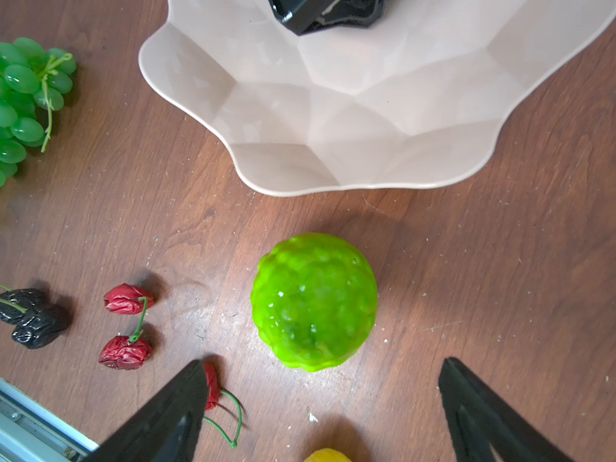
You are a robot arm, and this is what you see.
Please say distance from gripper finger tip until the bumpy green ball.
Options: 4 centimeters | 7 centimeters
Answer: 4 centimeters
